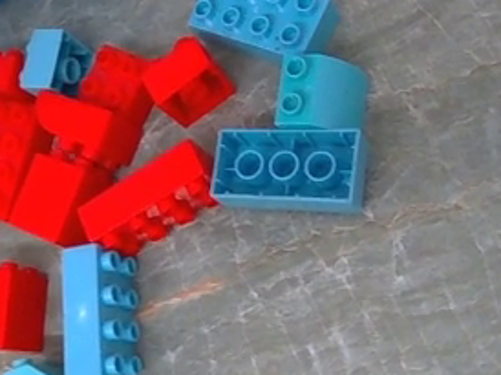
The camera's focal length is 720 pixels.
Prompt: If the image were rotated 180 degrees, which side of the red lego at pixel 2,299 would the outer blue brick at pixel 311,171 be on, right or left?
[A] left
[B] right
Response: [A]

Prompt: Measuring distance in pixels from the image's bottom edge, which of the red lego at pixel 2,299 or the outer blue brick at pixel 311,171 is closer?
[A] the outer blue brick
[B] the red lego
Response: [B]

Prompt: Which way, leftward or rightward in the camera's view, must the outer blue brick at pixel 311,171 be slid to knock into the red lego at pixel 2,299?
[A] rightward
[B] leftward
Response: [B]

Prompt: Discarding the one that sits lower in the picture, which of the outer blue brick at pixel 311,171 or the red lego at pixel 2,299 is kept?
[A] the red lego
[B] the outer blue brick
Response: [B]

